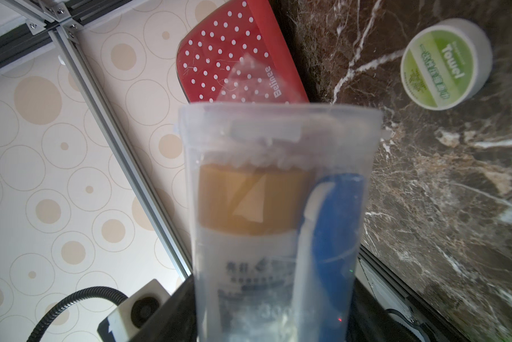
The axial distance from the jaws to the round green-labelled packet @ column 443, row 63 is 6.0 cm.
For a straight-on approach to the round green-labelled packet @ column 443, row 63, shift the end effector 9.6 cm right and 9.0 cm up.
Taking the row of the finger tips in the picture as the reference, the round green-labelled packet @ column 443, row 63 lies above it.
